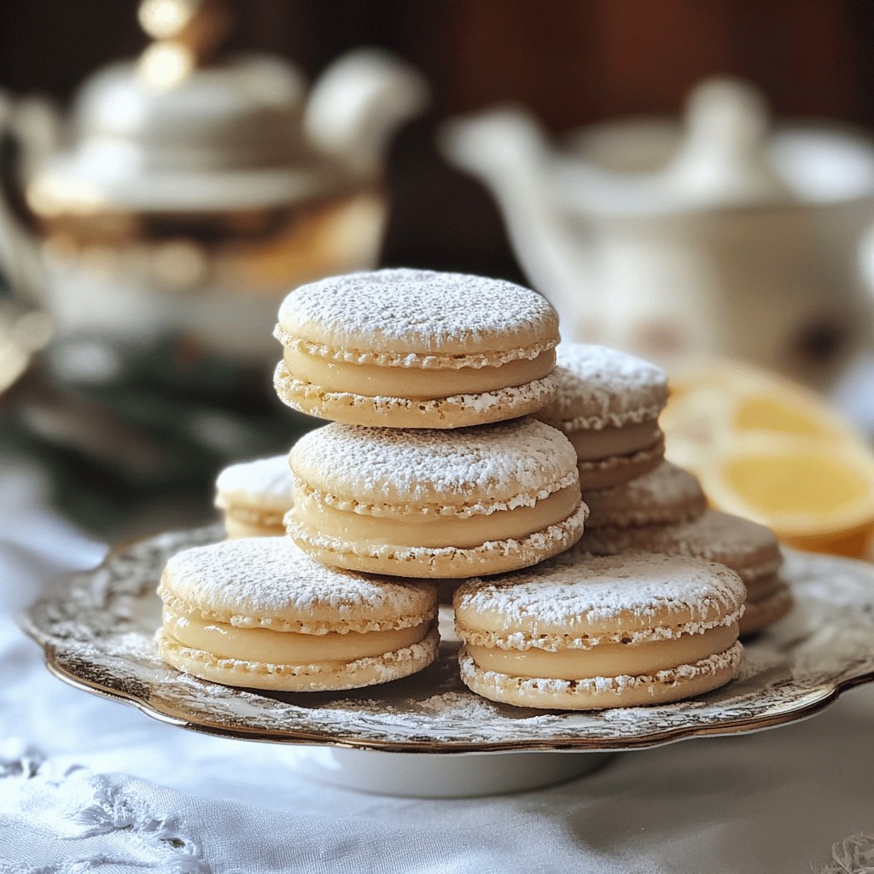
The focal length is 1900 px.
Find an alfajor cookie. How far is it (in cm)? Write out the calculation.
Location: (435, 498)
Edges: (294, 500), (579, 498)
Span in the image = √((579 − 294)² + (500 − 498)²) = 285 px
True span ≈ 5.6 cm
Depth = focal length × true span / span in the image = 1900 × 5.6 / 285 = 37.3 cm
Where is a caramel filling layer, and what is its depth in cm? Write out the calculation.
Location: (436, 526)
Edges: (297, 521), (578, 505)
Span in the image = √((578 − 297)² + (521 − 505)²) = 281 px
True span ≈ 5.5 cm
Depth = focal length × true span / span in the image = 1900 × 5.5 / 281 = 37.2 cm
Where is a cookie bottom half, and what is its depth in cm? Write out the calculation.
Location: (603, 685)
Edges: (471, 690), (736, 675)
Span in the image = √((736 − 471)² + (690 − 675)²) = 265 px
True span ≈ 5.1 cm
Depth = focal length × true span / span in the image = 1900 × 5.1 / 265 = 36.6 cm
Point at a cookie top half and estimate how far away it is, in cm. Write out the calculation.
Location: (437, 465)
Edges: (290, 463), (576, 465)
Span in the image = √((576 − 290)² + (465 − 463)²) = 286 px
True span ≈ 5.6 cm
Depth = focal length × true span / span in the image = 1900 × 5.6 / 286 = 37.2 cm
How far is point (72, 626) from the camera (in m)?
0.41
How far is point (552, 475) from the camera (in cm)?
37.3
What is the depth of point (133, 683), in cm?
37.1
